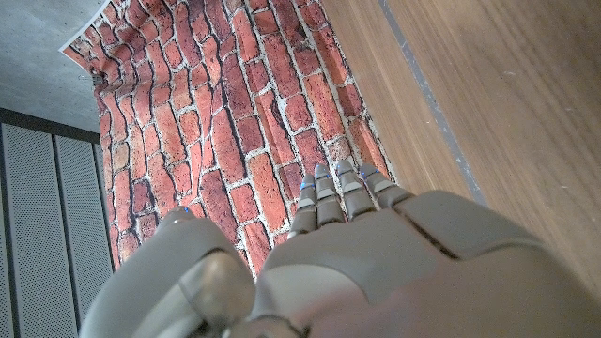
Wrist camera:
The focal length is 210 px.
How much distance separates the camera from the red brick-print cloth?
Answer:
57.3 cm.
